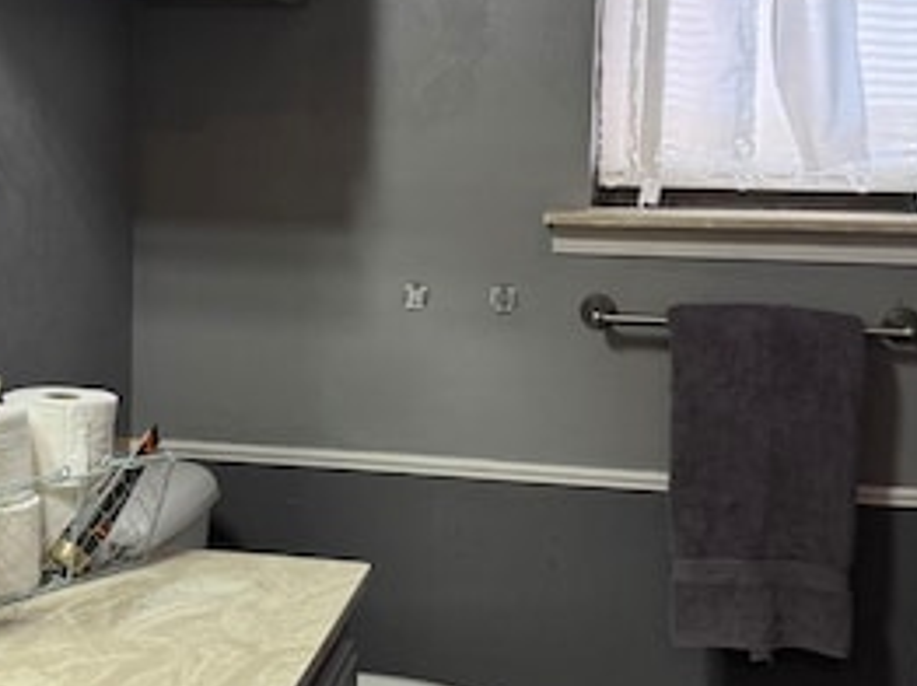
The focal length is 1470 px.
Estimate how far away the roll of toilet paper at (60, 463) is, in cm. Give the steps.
Edge pixels: (50, 384), (50, 541)
Actual size ≈ 17.9 cm
Size in pixels = 541 - 384 = 157 px
Depth = focal length × actual size / size in pixels = 1470 × 17.9 / 157 = 167.6 cm
